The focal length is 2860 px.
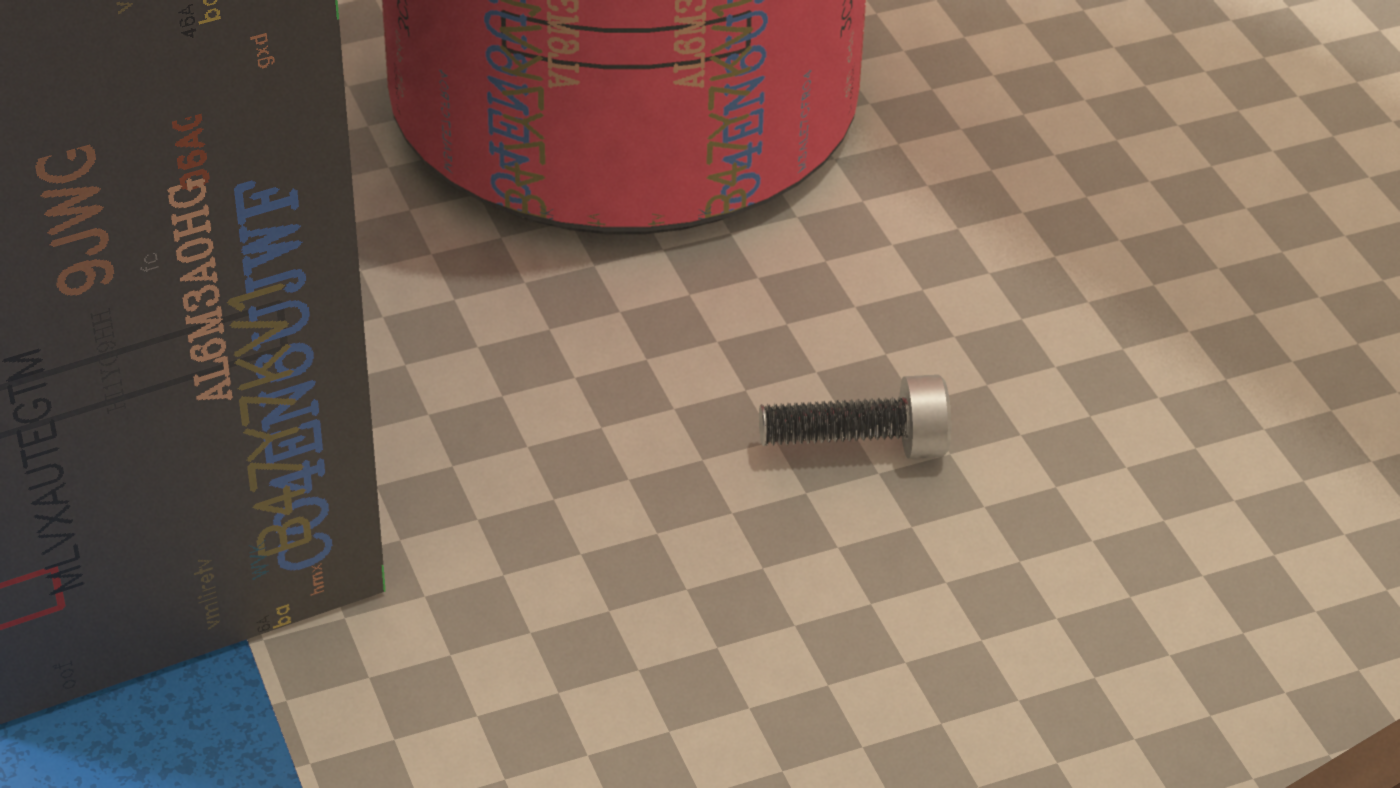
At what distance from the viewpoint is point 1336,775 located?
31.8 centimetres

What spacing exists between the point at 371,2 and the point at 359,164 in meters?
0.042

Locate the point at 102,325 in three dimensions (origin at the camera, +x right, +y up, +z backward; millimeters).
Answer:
(-68, 8, -324)

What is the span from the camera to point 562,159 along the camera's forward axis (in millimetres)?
416

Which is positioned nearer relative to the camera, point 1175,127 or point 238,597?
point 238,597

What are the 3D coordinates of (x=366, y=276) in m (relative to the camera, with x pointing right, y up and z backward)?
(-0.049, 0.017, -0.422)

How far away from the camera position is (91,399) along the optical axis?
1.084 ft

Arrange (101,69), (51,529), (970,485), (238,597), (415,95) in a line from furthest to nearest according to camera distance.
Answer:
(415,95) → (970,485) → (238,597) → (51,529) → (101,69)

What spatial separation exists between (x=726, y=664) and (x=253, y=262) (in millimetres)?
84

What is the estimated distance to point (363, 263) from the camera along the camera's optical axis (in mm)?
424

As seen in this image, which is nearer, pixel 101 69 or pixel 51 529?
pixel 101 69

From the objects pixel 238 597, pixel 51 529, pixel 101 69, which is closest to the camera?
pixel 101 69

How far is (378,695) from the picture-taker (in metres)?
0.363

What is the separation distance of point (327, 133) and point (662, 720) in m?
0.089

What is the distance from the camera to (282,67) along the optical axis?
1.025 feet

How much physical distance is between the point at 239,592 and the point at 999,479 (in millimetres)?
105

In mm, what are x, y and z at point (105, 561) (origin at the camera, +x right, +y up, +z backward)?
(-72, -20, -348)

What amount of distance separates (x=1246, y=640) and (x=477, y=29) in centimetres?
13.7

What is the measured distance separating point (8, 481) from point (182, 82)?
5.6 cm

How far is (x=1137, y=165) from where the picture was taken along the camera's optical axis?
1.458 ft

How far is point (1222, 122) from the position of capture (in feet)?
1.485

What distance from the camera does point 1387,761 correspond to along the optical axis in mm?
319

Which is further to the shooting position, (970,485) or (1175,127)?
(1175,127)
